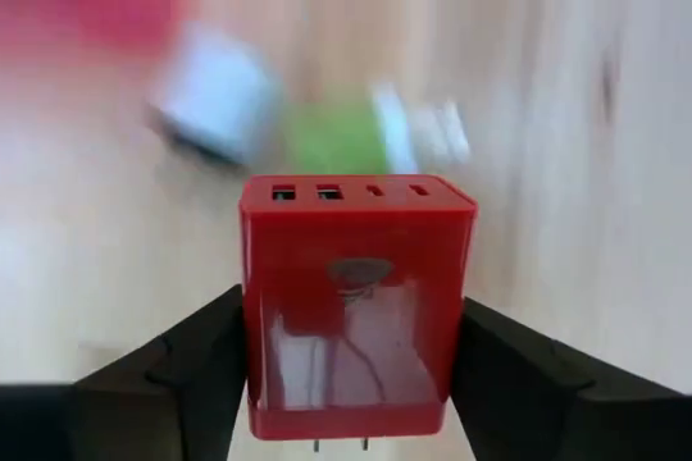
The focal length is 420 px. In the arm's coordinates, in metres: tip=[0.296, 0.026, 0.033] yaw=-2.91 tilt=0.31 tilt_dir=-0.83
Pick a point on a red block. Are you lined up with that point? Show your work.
Red block: pixel (355, 307)
Spot straight below the gripper: (345, 303)
Gap right in the image ≈ 0.004 m
Gap up in the image ≈ 0.006 m
Image right, in the arm's axes = (cos(yaw), sin(yaw)) = (cos(-2.91), sin(-2.91)) = (-0.973, -0.230)
Image up, in the arm's axes = (-sin(yaw), cos(yaw)) = (0.230, -0.973)
Move = gap right * image right + gap up * image up = 0.004 * (-0.973, -0.230) + 0.006 * (0.230, -0.973) = (-0.003, -0.007) m
Goal = tip + move = (0.296, 0.026) + (-0.003, -0.007) = (0.293, 0.019) m
Distance to move = sqrt((-0.003)^2 + (-0.007)^2) = 0.008 m
Lined up (within 0.02 m)? 0.008 < 0.02, so yes
